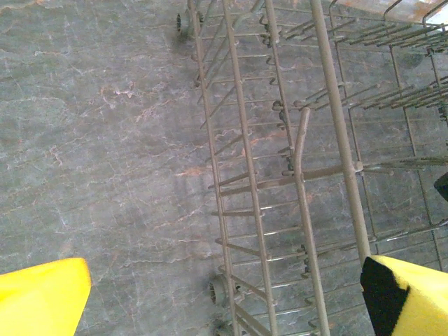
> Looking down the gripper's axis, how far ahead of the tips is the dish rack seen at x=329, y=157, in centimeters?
About 31.0 cm
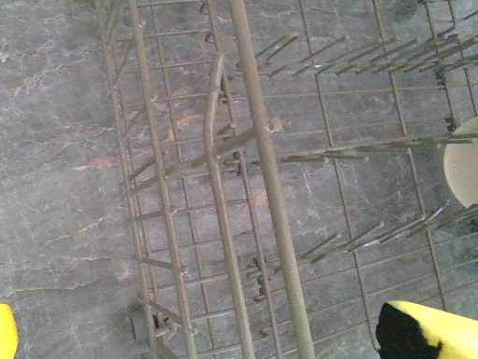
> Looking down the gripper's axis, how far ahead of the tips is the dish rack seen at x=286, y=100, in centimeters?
About 34.5 cm
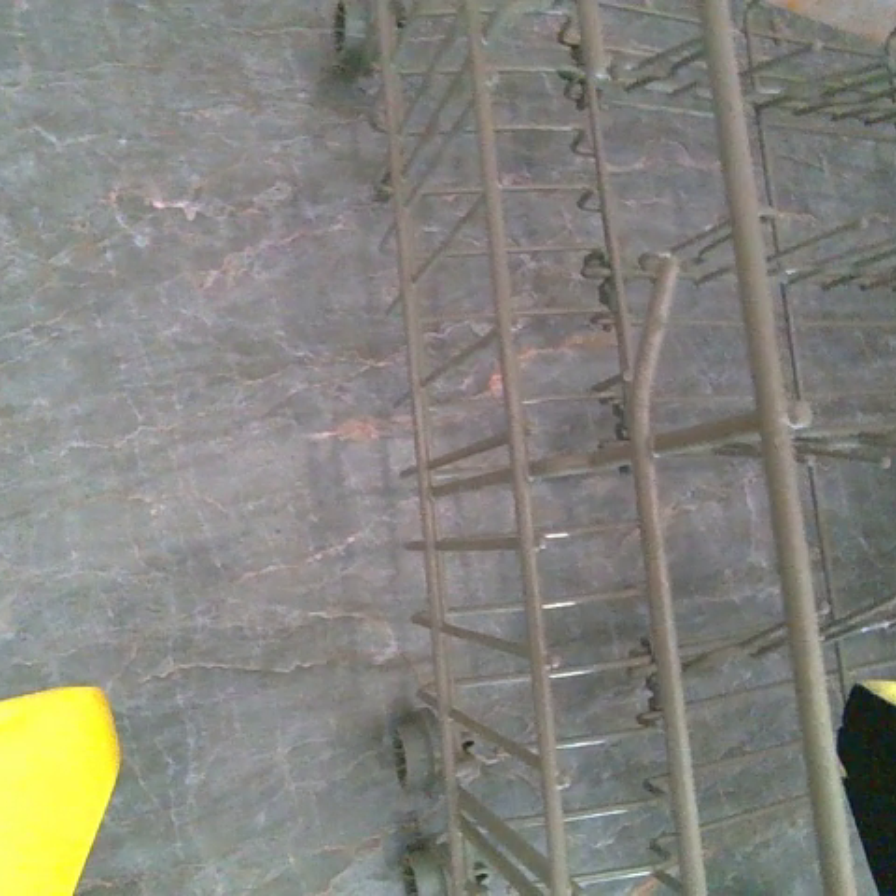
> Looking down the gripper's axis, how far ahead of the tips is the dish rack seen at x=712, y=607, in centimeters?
About 24.8 cm
